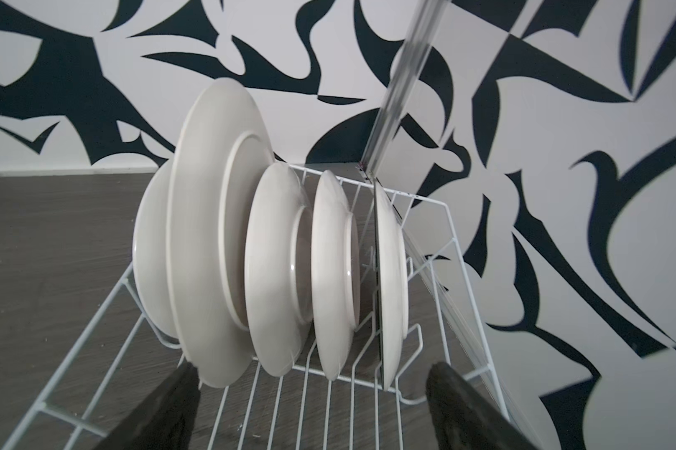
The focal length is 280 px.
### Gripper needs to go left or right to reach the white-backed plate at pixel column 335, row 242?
right

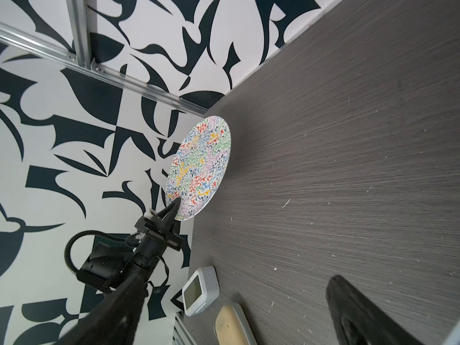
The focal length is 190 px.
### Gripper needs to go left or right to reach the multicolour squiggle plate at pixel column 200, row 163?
left

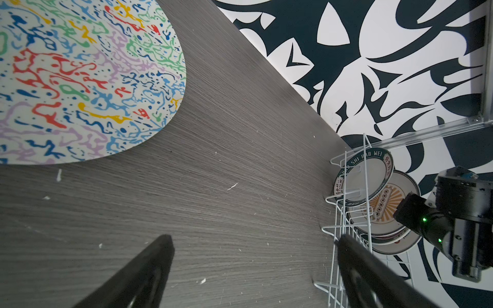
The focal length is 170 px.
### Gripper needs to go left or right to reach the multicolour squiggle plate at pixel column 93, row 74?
left

